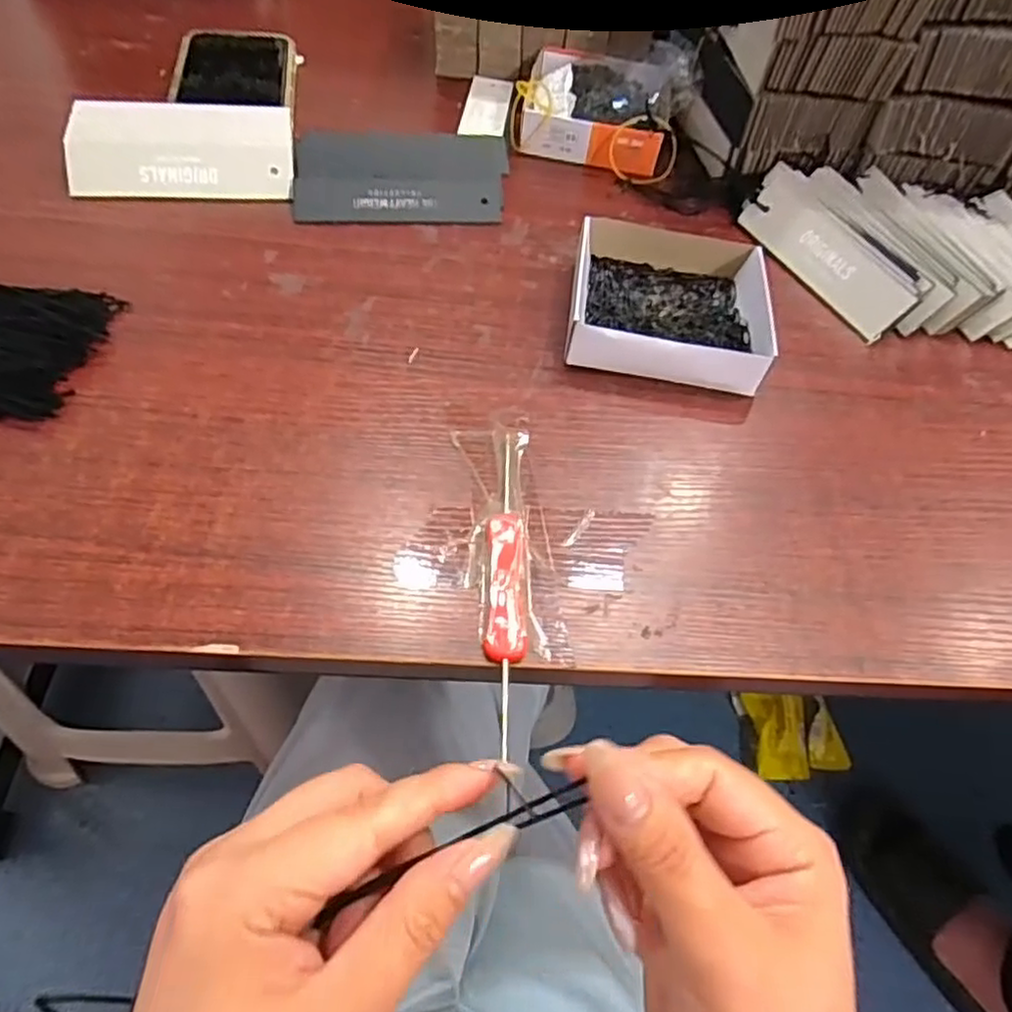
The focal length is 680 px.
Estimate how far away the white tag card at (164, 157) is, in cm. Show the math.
Edges: (63, 148), (293, 153)
Real size ~ 13.8 cm
Size in the image = sqrt((293 - 63)**2 + (153 - 148)**2) = 230 px
Distance from the camera = focal length * real size / size in the image = 680 * 13.8 / 230 = 40.8 cm
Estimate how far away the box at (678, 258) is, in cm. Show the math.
Edges: (571, 290), (775, 326)
Real size ~ 11.5 cm
Size in the image = sqrt((775 - 571)**2 + (326 - 290)**2) = 207 px
Distance from the camera = focal length * real size / size in the image = 680 * 11.5 / 207 = 37.8 cm
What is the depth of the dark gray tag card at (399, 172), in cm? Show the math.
Edges: (294, 176), (505, 176)
Real size ~ 13.5 cm
Size in the image = 505 - 294 = 211 px
Distance from the camera = focal length * real size / size in the image = 680 * 13.5 / 211 = 43.5 cm
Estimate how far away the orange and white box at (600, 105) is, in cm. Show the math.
Edges: (516, 134), (664, 135)
Real size ~ 10.7 cm
Size in the image = sqrt((664 - 516)**2 + (135 - 134)**2) = 148 px
Distance from the camera = focal length * real size / size in the image = 680 * 10.7 / 148 = 49.2 cm
